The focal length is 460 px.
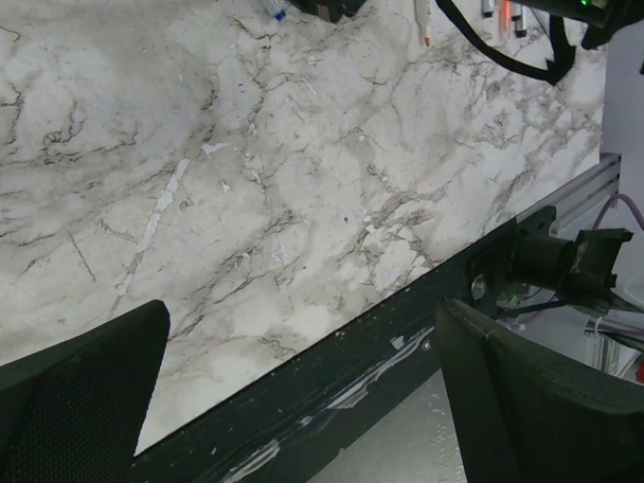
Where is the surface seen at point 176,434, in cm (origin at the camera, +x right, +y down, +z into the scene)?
(-10.1, 13.4, 31.3)

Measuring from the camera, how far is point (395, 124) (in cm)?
39.1

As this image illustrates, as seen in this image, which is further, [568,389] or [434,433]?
[434,433]

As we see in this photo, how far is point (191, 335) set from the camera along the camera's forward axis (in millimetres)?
305

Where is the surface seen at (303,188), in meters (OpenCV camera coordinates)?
(-0.014, -0.039, 0.342)

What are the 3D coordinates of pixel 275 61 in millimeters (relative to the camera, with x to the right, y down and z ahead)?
(-31, -119, 305)

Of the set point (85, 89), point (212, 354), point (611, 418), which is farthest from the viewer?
point (212, 354)

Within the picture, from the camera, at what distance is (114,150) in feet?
0.83

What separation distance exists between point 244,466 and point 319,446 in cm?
7.9

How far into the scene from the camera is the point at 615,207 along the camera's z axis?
74.6 cm

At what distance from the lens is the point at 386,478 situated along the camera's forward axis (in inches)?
19.16

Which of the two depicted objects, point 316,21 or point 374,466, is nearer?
point 316,21

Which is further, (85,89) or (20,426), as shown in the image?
(85,89)

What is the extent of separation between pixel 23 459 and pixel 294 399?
320 mm

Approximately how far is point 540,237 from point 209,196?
410 mm

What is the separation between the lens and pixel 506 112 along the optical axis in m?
0.50

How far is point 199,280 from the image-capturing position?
0.987 ft

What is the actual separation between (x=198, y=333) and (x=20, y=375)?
0.751 feet

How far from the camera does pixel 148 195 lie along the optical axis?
26.9 centimetres

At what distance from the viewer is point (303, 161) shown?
0.34 m

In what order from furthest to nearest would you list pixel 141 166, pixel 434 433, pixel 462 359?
pixel 434 433 > pixel 141 166 > pixel 462 359

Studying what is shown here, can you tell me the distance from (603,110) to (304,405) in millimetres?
606

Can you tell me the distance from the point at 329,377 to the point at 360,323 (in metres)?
0.06
